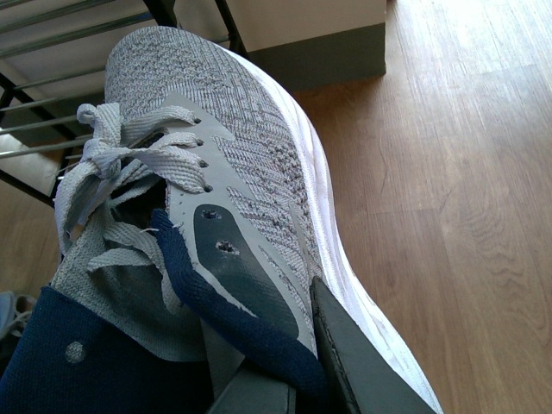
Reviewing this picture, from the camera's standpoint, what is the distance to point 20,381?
8.5cm

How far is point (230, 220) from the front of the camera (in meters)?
0.085

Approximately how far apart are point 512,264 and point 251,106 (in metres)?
0.534

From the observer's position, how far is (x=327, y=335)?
2.77 inches

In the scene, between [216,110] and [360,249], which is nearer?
[216,110]

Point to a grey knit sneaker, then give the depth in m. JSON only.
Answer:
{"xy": [251, 147], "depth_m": 0.120}

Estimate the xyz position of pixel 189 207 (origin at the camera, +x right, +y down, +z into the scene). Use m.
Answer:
(-0.022, -0.001, 0.085)

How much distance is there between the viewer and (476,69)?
0.679 meters

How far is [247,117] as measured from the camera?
13.1 cm

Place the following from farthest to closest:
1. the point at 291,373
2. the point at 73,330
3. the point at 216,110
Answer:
the point at 216,110, the point at 73,330, the point at 291,373

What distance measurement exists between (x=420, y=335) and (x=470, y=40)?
2.029 feet

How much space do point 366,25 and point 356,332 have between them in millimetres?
699

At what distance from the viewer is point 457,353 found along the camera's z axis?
474 millimetres

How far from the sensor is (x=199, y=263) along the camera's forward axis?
2.75 inches

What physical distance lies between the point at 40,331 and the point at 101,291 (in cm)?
1.7

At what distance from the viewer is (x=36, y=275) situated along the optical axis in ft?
2.594

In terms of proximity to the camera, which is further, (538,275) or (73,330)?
(538,275)

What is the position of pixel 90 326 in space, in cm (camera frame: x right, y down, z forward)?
(-5.1, 3.2, 9.3)
